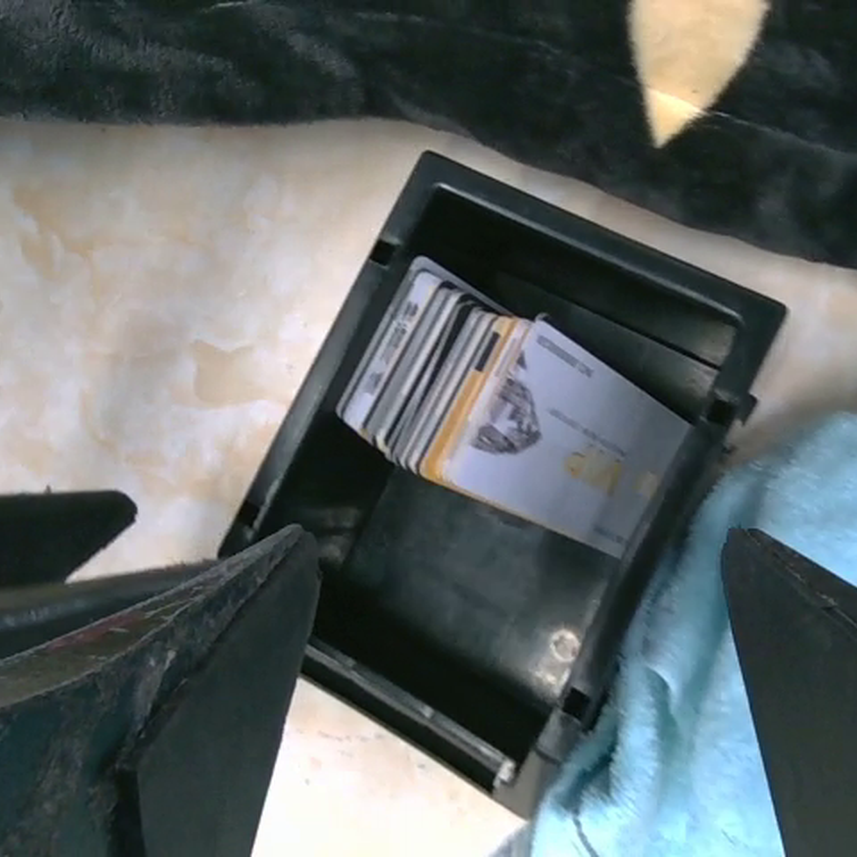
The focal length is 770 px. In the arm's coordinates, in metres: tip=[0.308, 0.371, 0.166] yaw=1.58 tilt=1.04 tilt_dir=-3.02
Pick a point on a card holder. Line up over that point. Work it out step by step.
Card holder: pixel (477, 607)
Where the gripper would land: (592, 548)
Gap right in the picture ≈ -0.048 m
Gap up in the picture ≈ -0.023 m
Picture right, in the arm's axes = (cos(yaw), sin(yaw)) = (cos(1.58), sin(1.58)) = (-0.009, 1.000)
Picture up, in the arm's axes = (-sin(yaw), cos(yaw)) = (-1.000, -0.009)
Move = gap right · picture right + gap up · picture up = -0.048 · (-0.009, 1.000) + (-0.023) · (-1.000, -0.009) = (0.023, -0.048) m
New position = tip + move = (0.308, 0.371) + (0.023, -0.048) = (0.331, 0.323) m
Distance to move = √(0.023² + (-0.048)²) = 0.053 m
Already lined up (within 0.02 m)? 0.053 ≥ 0.02, so no
